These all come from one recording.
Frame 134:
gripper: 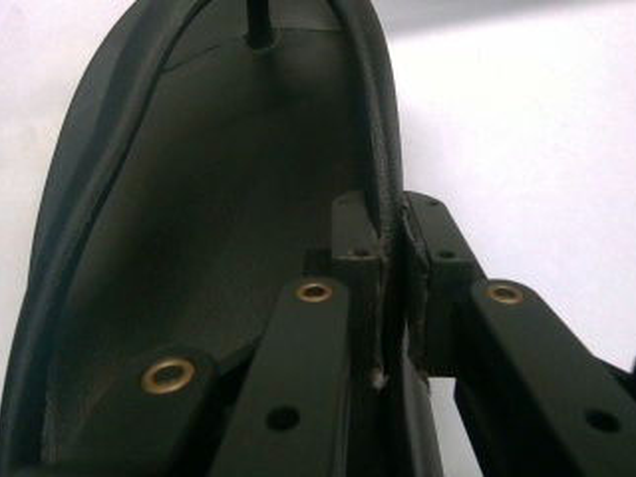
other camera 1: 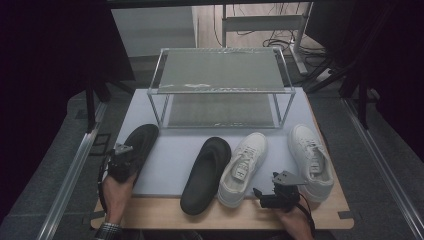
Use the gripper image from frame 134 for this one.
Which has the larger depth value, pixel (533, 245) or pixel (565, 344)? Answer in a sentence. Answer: Pixel (533, 245) is the farther one.
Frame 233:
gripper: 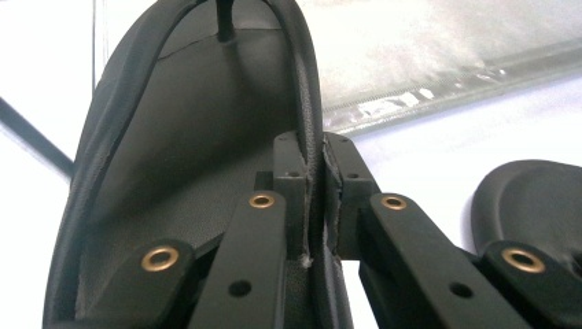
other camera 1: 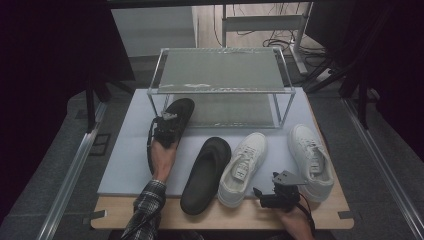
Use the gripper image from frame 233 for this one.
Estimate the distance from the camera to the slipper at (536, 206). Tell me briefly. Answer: About 15.1 cm.
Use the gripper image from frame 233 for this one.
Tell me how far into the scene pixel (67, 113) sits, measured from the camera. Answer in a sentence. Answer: Pixel (67, 113) sits about 20.0 cm away.
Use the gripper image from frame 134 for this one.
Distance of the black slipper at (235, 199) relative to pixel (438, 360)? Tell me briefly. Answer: Somewhere around 8.9 cm.
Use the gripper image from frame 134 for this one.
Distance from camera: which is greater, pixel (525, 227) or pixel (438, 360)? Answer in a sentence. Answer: The more distant is pixel (525, 227).
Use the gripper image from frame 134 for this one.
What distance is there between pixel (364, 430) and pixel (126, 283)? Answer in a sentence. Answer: They're about 8.9 cm apart.
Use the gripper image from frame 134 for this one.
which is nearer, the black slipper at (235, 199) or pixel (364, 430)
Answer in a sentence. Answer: That's pixel (364, 430).
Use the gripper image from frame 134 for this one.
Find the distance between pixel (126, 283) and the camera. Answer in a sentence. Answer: The camera is 13.9 cm from pixel (126, 283).
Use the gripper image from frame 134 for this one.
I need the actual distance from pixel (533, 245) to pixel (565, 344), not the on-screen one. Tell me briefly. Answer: Somewhere around 10.0 cm.
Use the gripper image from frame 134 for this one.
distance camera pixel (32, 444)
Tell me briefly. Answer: Maybe 11.2 cm.
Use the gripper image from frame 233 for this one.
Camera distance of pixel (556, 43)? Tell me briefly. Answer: Somewhere near 24.5 cm.
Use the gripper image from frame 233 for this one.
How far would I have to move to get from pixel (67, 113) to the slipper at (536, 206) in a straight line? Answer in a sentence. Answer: I'd say 28.7 cm.
